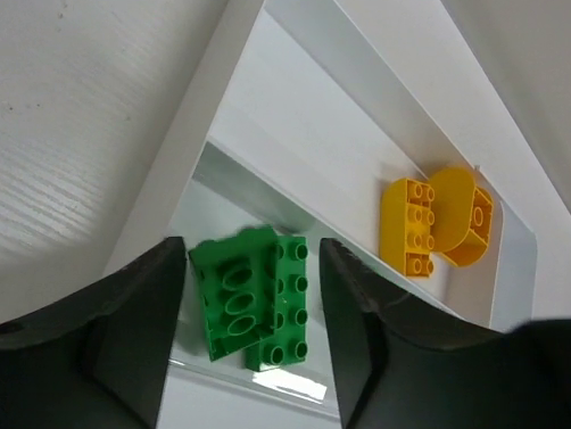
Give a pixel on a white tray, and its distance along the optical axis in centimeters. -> (172, 163), 17.1 cm
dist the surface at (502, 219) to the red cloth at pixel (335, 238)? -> The camera can't see the red cloth from here.
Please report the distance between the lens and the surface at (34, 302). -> Close to 15.3 cm.
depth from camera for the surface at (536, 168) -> Approximately 53.0 cm.
